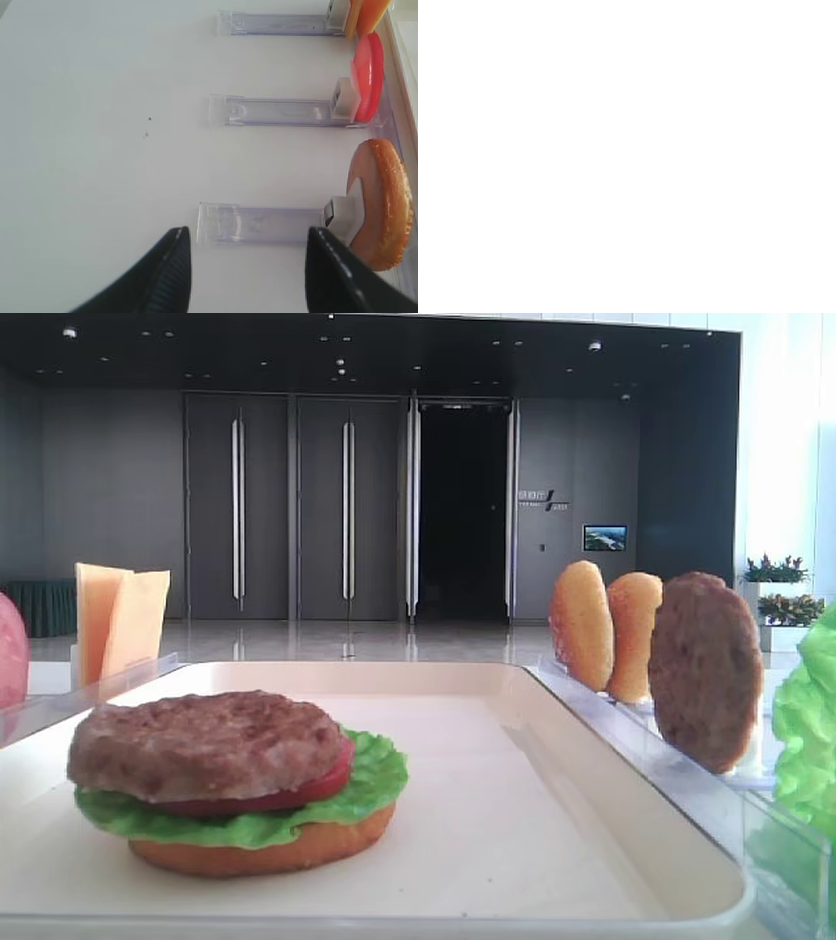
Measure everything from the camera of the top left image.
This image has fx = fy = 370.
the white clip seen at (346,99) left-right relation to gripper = right
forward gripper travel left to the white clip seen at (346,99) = 24.8 cm
